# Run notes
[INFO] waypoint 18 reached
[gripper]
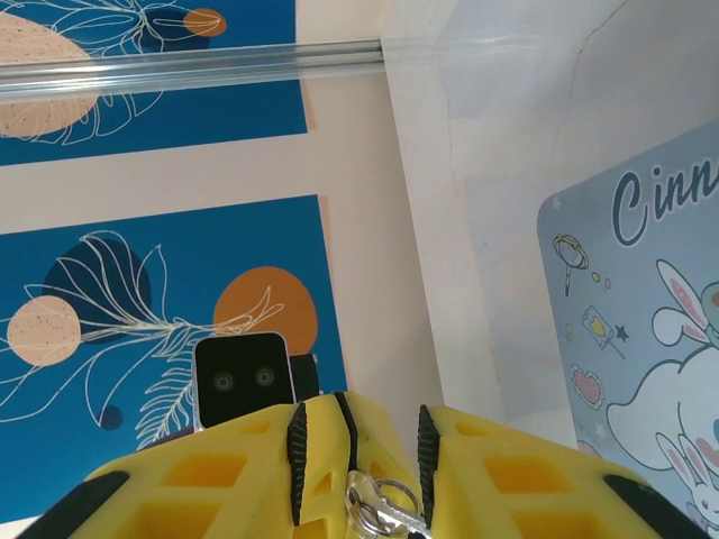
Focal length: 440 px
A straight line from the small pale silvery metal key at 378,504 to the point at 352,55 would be 0.77 m long.
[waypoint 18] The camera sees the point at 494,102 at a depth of 0.37 m.
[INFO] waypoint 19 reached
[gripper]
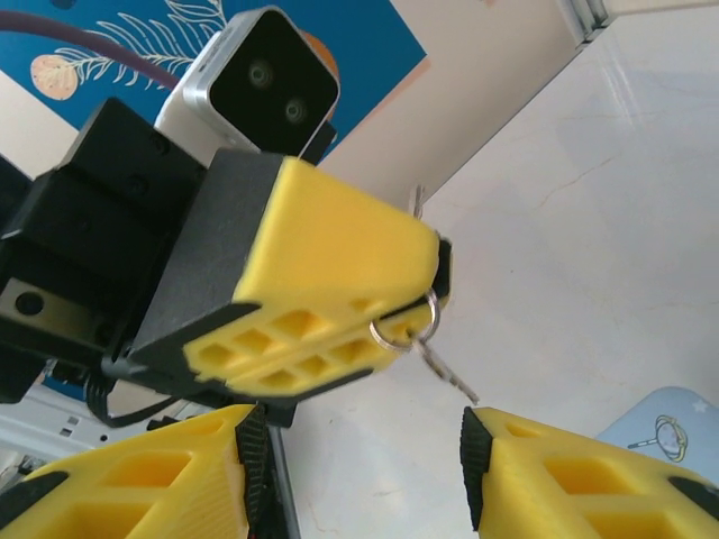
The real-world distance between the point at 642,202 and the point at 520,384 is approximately 0.20 m.
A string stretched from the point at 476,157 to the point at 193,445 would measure 0.62 m.
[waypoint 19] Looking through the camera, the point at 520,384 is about 0.37 m away.
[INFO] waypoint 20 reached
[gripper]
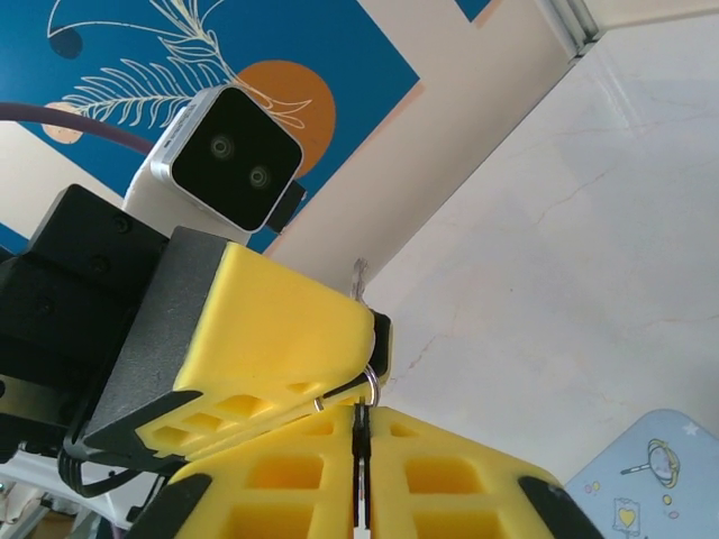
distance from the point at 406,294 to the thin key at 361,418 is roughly 0.50 m
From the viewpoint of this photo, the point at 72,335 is 0.12 m away.
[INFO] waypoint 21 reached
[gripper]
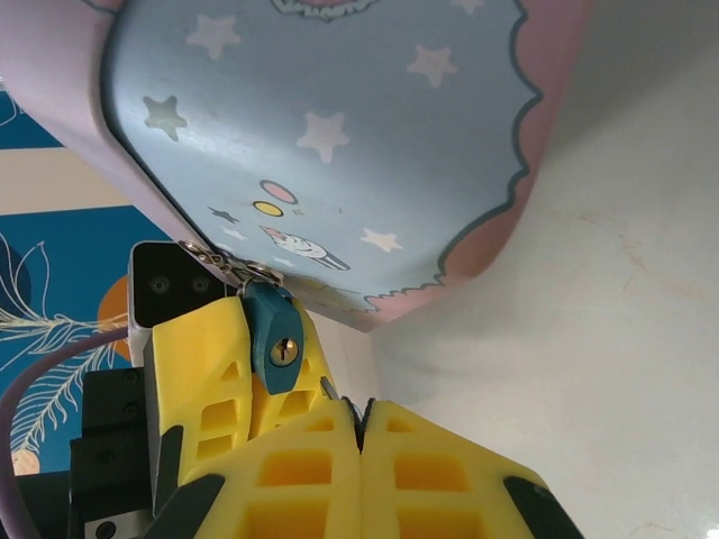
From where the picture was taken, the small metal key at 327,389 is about 0.14 m away.
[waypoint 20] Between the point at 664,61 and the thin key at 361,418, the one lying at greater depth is the point at 664,61.
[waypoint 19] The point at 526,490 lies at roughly 0.06 m from the camera.
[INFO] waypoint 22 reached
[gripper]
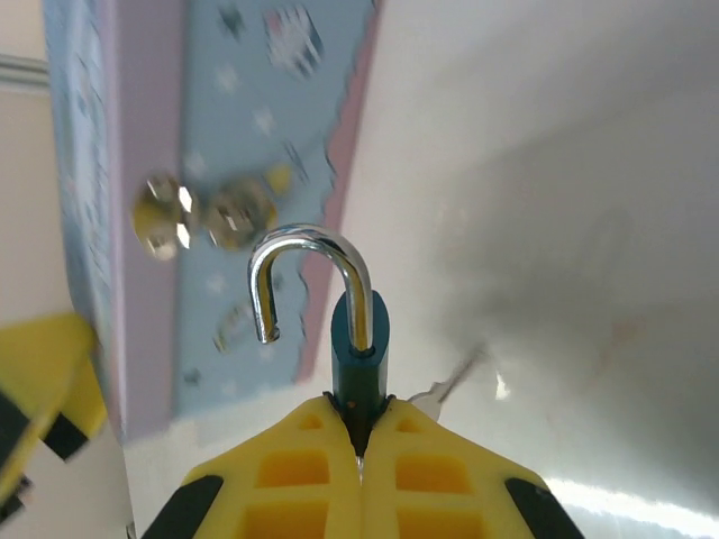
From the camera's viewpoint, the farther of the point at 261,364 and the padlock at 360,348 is the point at 261,364.
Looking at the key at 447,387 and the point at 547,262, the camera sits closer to the point at 547,262.
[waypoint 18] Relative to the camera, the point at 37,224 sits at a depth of 0.68 m.
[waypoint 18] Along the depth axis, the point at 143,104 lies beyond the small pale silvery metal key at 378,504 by 0.61 m.
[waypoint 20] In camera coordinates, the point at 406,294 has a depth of 0.58 m.
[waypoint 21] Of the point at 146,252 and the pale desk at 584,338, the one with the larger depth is the point at 146,252.
